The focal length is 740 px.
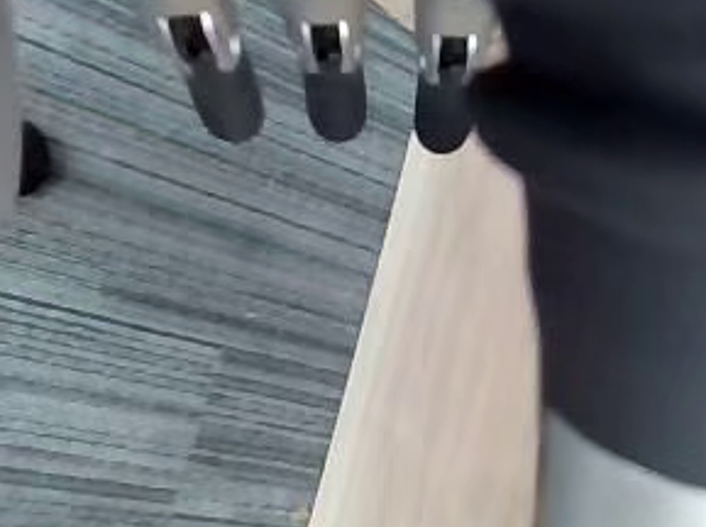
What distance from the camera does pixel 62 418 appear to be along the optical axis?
56.7 cm

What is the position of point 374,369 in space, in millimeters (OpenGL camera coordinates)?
(20, -90, -628)

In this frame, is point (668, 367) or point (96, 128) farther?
point (96, 128)

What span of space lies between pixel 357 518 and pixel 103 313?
0.254 meters

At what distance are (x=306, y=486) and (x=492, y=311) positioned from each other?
223 mm

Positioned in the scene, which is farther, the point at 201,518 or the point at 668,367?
the point at 201,518

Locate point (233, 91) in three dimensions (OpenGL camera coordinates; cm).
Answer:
(-2.5, 3.8, -16.5)

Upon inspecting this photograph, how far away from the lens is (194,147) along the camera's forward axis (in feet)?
1.996

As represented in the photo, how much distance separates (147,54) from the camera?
594 millimetres

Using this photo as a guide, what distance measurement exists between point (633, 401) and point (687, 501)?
0.45 inches

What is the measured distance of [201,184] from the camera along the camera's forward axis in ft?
2.002

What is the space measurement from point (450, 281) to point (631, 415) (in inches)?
22.49

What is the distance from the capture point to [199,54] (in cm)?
14.7

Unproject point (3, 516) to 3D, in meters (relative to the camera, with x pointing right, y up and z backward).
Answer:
(-0.243, -0.178, -0.551)

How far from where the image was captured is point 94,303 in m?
0.577

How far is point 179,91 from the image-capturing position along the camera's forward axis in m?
0.604

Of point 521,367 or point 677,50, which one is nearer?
point 677,50

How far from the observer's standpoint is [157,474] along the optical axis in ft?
1.952

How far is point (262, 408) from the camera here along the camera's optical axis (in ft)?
2.068

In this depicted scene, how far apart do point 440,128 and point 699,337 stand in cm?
10.6
